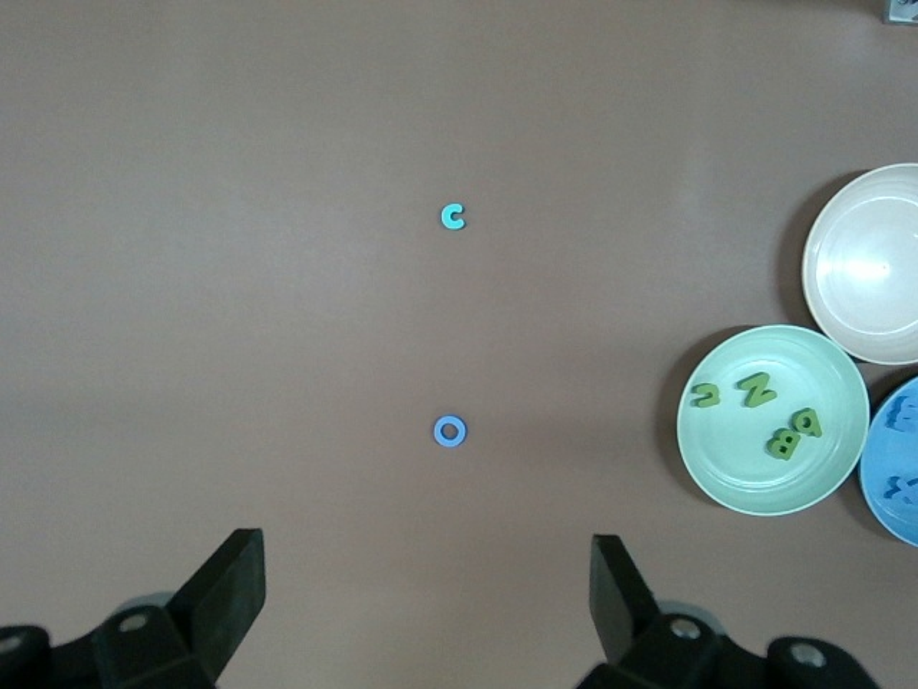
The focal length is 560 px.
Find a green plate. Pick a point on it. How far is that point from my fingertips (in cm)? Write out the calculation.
Where the fingertips would meet: at (428, 561), depth ≈ 16.4 cm
Green plate: at (772, 422), depth ≈ 58.0 cm
Forward = object depth − fingertip depth = 58.0 − 16.4 = 41.6 cm
Right of the fingertips ≈ 33.5 cm
Down from the fingertips ≈ 1.3 cm
Straight-line distance = √(forward² + right² + down²) = √(41.6² + 33.5² + 1.3²) = 53.4 cm
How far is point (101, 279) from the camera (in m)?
0.56
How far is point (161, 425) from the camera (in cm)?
57.9
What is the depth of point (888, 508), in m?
0.59
